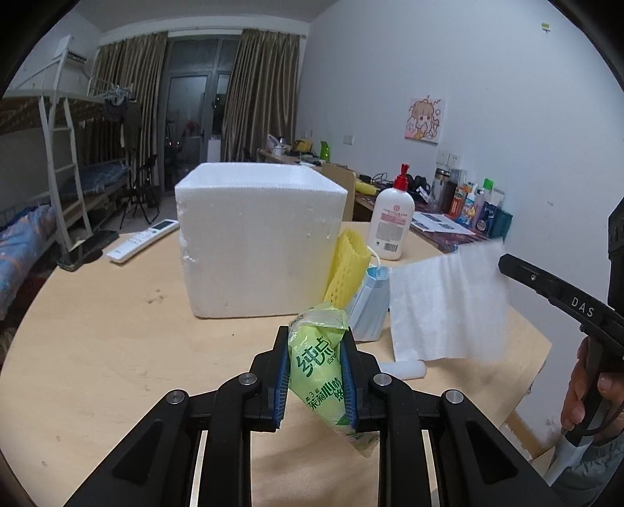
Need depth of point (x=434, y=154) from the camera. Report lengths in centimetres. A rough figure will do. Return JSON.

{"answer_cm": 117}

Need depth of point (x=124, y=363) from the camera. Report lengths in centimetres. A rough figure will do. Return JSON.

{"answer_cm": 18}

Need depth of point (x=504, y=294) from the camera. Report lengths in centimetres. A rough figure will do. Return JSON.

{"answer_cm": 17}

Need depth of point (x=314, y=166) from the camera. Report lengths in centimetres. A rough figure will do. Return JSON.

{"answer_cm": 168}

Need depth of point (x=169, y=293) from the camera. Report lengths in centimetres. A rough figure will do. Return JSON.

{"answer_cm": 29}

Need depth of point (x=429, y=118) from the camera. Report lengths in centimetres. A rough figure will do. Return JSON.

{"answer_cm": 112}

